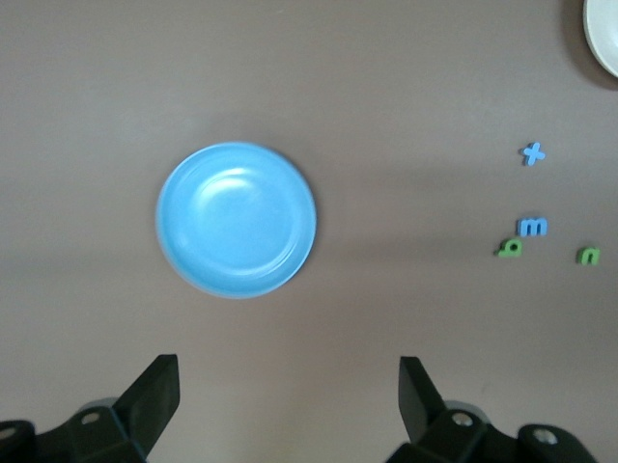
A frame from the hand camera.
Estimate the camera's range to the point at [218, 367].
~54.4 cm.
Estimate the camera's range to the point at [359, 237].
~51.0 cm.
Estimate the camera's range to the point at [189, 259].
~49.3 cm.
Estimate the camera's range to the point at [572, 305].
~54.5 cm.
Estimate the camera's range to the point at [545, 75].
~47.2 cm.
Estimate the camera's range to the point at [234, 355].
~54.1 cm.
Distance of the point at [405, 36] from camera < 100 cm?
Yes.
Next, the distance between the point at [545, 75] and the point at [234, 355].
~56.2 cm.
